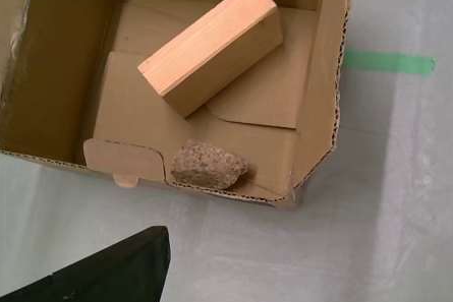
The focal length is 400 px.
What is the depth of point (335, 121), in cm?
19.3
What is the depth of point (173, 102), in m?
0.348
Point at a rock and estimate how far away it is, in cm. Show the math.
Location: (201, 165)
Edge pixels: (174, 159), (243, 173)
Span in pixels = sqrt((243 - 174)^2 + (173 - 159)^2) = 70 px
Real span ≈ 6.4 cm
Distance from the camera = focal length * real span / span in pixels = 400 * 6.4 / 70 = 36.6 cm
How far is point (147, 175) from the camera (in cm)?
27.4
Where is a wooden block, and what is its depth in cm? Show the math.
Location: (210, 54)
Edge pixels: (159, 93), (275, 4)
Span in pixels = sqrt((275 - 159)^2 + (93 - 4)^2) = 146 px
Real span ≈ 12.4 cm
Distance from the camera = focal length * real span / span in pixels = 400 * 12.4 / 146 = 34.0 cm
